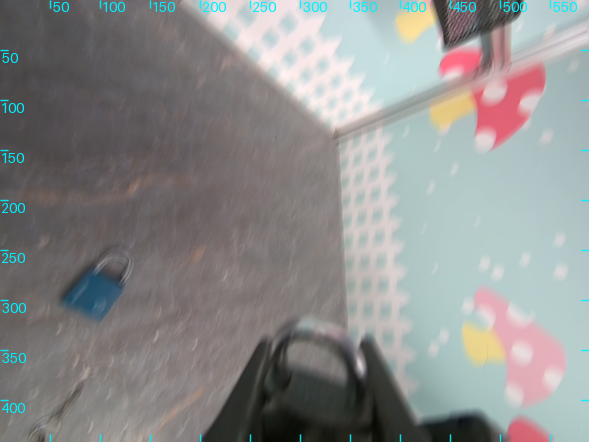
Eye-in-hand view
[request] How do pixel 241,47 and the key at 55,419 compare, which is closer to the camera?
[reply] The key at 55,419.
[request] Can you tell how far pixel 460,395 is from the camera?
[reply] 50.2 centimeters.
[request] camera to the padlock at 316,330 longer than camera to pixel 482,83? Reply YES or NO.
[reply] NO.
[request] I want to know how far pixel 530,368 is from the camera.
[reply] 43.7 centimeters.
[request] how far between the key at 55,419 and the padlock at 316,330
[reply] 30.6 centimeters.
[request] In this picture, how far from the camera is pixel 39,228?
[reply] 25.3 centimeters.
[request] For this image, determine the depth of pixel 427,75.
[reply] 58.7 centimeters.
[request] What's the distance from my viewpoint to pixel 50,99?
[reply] 27.0 centimeters.
